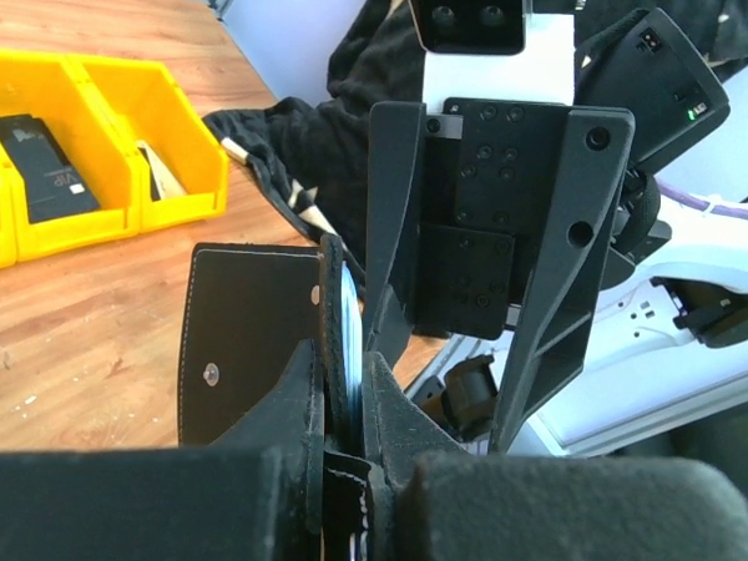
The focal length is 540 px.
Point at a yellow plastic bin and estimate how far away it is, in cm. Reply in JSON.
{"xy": [9, 82], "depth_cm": 48.7}
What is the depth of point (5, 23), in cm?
58.7
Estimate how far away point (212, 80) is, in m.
0.801
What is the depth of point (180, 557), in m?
0.031
